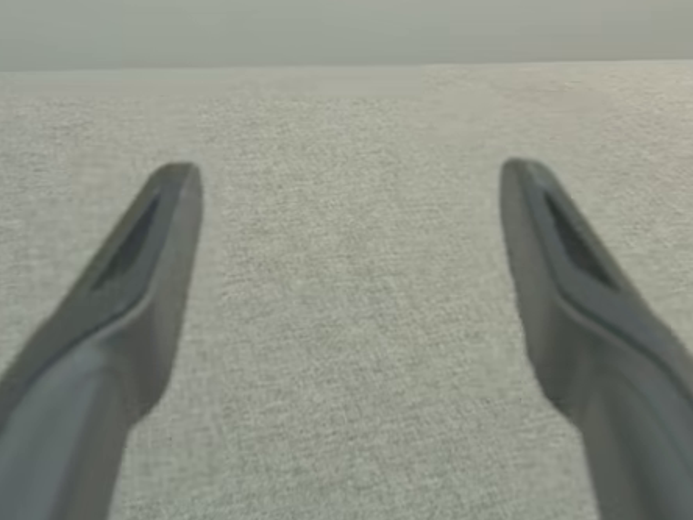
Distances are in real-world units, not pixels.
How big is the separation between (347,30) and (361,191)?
0.373 m

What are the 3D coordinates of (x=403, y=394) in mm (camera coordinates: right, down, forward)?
(18, 41, 248)

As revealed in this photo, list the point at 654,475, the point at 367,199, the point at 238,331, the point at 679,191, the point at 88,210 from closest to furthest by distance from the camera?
the point at 654,475 → the point at 238,331 → the point at 88,210 → the point at 367,199 → the point at 679,191

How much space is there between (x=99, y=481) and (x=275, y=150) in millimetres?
278

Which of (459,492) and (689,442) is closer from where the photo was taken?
(689,442)

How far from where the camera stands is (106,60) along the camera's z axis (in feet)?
2.017

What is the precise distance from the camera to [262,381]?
0.794 ft

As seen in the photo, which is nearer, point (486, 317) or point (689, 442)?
point (689, 442)

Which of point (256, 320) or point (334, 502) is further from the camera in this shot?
point (256, 320)

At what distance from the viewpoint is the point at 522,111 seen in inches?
16.58

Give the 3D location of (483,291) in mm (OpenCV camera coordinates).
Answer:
(51, 11, 290)

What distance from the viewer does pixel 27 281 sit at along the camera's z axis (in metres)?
0.254

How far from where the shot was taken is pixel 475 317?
0.278 meters

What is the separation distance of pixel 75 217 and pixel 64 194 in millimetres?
16

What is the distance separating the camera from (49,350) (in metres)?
0.075

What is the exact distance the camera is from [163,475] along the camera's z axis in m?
0.213

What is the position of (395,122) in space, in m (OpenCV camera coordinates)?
(0.025, -0.071, 0.387)

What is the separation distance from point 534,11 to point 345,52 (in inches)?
7.26

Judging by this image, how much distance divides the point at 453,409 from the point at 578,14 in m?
0.572

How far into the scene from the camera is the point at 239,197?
310 millimetres

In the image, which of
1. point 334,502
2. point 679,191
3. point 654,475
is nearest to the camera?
point 654,475

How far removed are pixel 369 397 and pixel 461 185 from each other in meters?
0.130

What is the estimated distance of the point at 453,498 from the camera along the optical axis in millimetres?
225
